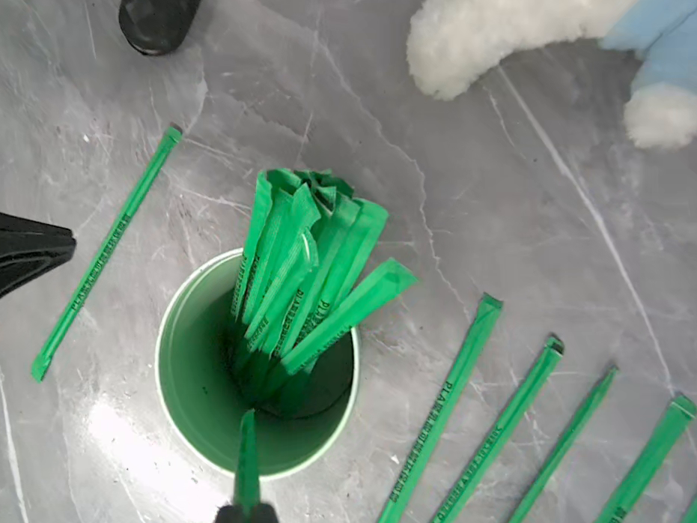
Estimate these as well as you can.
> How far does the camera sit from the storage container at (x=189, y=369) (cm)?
It's about 28.0 cm away.
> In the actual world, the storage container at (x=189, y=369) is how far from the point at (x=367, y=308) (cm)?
About 11.9 cm, straight-line.
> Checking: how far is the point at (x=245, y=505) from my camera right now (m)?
It's 0.091 m away.
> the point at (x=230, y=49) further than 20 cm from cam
yes
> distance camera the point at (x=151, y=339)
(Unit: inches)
The camera is 15.7 in from the point at (x=151, y=339).
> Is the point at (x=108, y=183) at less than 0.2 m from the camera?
no
